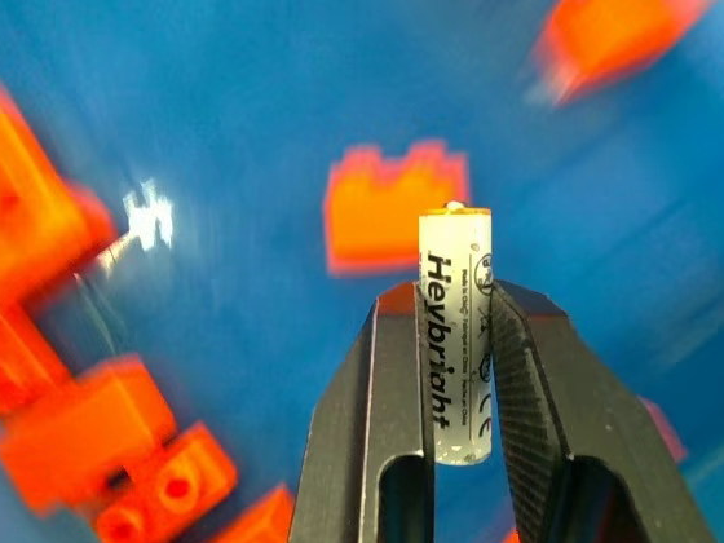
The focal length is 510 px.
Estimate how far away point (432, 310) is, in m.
0.095
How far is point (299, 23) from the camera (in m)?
0.158
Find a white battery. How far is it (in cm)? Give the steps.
Position in the image: (454, 336)
Opposite edges: (454, 204), (460, 464)
Span in the image = √((460 - 454)² + (464 - 204)²) = 260 px
Actual span ≈ 5.1 cm
Distance from the camera = focal length · actual span / span in the image = 510 · 5.1 / 260 = 10.0 cm
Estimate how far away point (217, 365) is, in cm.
14.3
